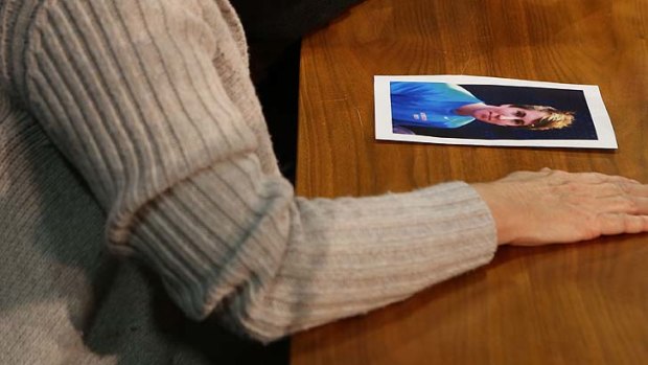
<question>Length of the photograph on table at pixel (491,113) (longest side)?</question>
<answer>Looks like 24cm.</answer>
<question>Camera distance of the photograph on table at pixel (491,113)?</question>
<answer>Maybe 122cm.</answer>
